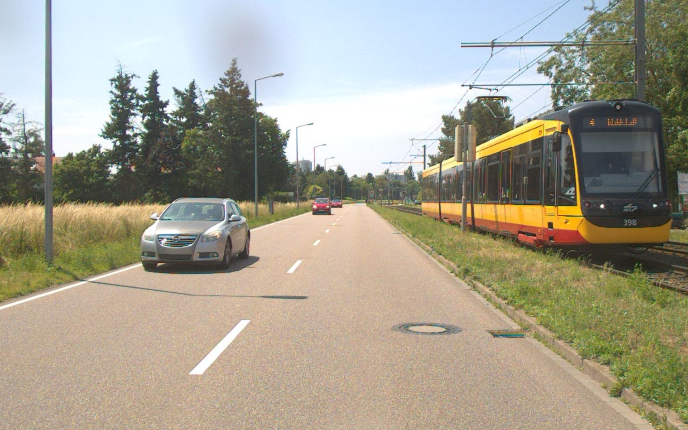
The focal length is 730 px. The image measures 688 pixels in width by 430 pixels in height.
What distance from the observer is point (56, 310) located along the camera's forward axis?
33.8 ft

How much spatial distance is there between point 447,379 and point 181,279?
8803 mm

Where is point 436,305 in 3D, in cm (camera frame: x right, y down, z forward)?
(139, 129, 1092)

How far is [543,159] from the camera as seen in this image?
1774 centimetres

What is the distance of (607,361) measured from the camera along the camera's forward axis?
6566 millimetres

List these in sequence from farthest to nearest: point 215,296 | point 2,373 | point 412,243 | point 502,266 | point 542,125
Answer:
point 412,243 → point 542,125 → point 502,266 → point 215,296 → point 2,373

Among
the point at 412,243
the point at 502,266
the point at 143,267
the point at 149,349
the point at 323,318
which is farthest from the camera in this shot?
the point at 412,243

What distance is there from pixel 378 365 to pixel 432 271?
9229mm

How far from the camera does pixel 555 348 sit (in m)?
7.69

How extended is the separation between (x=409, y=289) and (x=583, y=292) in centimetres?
368

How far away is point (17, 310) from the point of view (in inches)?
409

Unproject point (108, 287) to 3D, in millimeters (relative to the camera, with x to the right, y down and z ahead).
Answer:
(-4132, 1199, 13041)

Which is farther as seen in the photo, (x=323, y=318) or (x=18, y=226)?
(x=18, y=226)

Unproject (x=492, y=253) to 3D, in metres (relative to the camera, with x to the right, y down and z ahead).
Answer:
(3.44, 0.85, 16.90)

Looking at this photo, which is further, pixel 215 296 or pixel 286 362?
pixel 215 296

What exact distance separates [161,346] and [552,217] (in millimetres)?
11609

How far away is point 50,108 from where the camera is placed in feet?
47.1

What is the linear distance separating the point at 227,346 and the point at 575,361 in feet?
11.8

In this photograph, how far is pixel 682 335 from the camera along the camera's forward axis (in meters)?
6.83

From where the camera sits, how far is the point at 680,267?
1472cm

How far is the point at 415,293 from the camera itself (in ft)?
40.0

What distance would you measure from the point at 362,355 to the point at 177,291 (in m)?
5.92

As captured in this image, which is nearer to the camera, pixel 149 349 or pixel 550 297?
pixel 149 349
